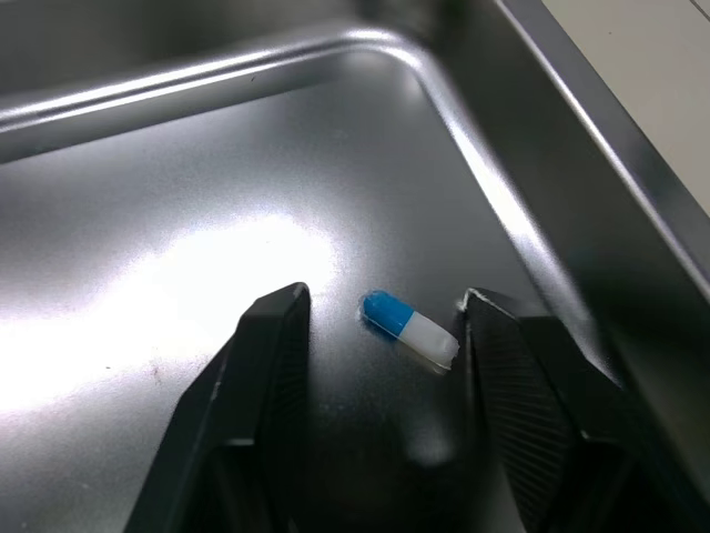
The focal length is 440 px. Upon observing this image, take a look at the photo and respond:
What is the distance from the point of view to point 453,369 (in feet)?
0.33

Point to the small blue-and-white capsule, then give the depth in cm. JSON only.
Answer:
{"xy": [409, 329], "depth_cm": 9.9}

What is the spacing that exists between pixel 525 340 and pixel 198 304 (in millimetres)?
72

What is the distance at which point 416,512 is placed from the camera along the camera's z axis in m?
0.09

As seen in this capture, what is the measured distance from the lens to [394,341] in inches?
3.99

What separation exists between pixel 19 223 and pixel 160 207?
34mm

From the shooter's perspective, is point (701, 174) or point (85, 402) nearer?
point (85, 402)

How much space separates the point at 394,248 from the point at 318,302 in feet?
0.08

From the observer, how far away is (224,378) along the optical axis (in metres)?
0.07

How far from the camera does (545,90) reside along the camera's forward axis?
0.11 meters

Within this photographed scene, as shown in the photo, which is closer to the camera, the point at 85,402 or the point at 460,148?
the point at 85,402

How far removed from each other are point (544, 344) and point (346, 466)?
0.05m

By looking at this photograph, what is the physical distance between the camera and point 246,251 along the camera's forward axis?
0.11m

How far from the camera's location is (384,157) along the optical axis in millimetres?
121

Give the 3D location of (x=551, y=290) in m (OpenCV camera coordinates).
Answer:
(0.050, 0.005, 0.108)

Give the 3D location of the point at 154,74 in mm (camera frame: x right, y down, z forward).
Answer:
(-57, -56, 122)

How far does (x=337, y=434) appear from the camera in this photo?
9.3cm
